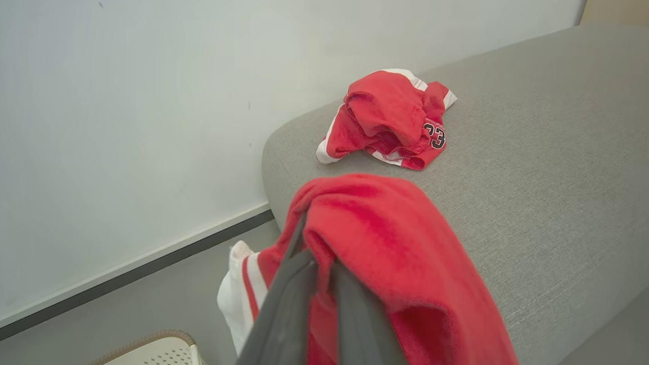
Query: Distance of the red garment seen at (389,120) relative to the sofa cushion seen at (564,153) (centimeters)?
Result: Roughly 20.8 cm in a straight line.
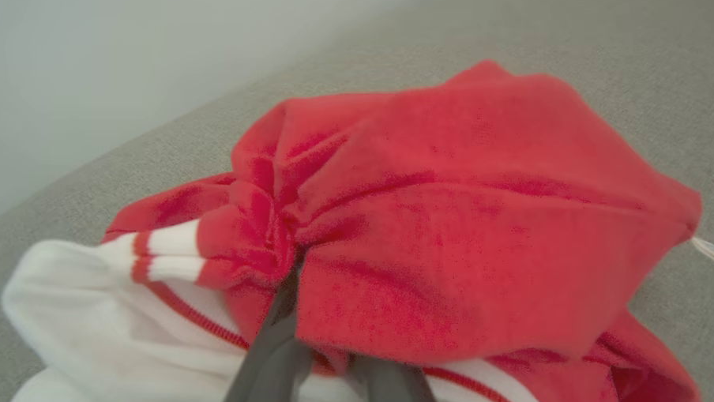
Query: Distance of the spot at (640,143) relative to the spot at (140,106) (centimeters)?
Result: Roughly 47.5 cm in a straight line.
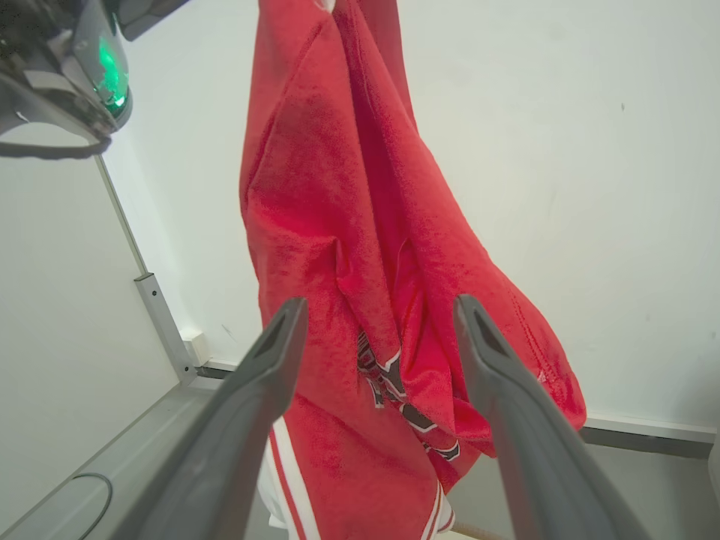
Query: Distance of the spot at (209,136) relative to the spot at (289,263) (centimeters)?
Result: Roughly 77.8 cm in a straight line.
